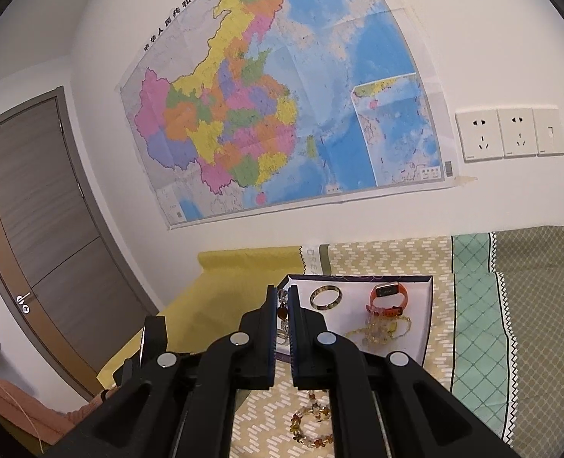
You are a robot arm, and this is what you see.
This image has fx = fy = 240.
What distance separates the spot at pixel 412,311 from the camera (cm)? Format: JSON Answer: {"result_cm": 31.3}
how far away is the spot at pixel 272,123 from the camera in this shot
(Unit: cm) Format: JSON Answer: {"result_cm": 45.2}
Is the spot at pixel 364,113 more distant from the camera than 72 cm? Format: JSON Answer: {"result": false}
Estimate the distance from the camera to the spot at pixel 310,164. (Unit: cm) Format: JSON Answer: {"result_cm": 46.3}
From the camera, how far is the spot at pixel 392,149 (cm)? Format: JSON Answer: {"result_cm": 36.8}
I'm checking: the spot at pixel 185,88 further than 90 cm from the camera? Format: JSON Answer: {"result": false}
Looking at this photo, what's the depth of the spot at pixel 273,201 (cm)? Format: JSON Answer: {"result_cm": 55.6}
